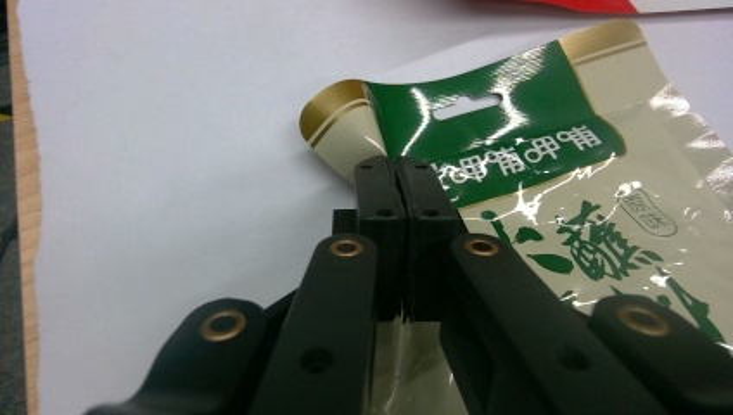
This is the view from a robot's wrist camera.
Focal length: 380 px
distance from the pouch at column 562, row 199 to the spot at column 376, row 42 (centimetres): 8.7
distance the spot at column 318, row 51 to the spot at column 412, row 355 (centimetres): 10.9
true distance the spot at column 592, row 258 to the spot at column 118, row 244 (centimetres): 13.0
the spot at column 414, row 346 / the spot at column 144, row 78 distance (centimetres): 12.9
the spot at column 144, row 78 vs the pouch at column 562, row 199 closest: pouch at column 562, row 199
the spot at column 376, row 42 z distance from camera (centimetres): 14.0
